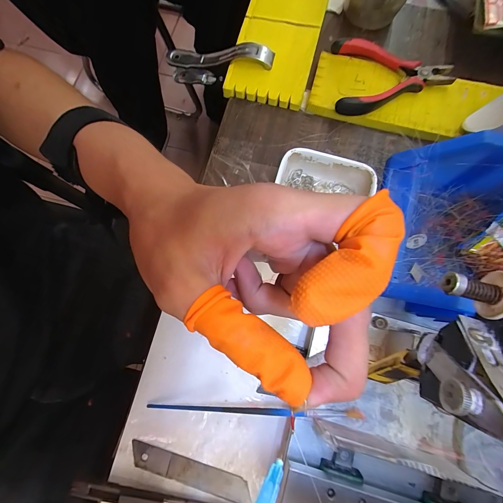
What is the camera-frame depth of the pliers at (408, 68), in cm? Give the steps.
Opposite edges: (331, 46), (455, 80)
Actual span across the view ≈ 12.2 cm
Span in the image = √((455 − 331)² + (80 − 46)²) = 129 px
Focal length ≈ 270 px
Distance = focal length × actual span ÷ span in the image = 270 × 12.2 ÷ 129 = 25.5 cm
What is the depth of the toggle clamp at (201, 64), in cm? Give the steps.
Opposite edges: (168, 64), (275, 53)
Actual span across the view ≈ 11.4 cm
Span in the image = √((275 − 168)² + (64 − 53)²) = 108 px
Distance = focal length × actual span ÷ span in the image = 270 × 11.4 ÷ 108 = 28.5 cm
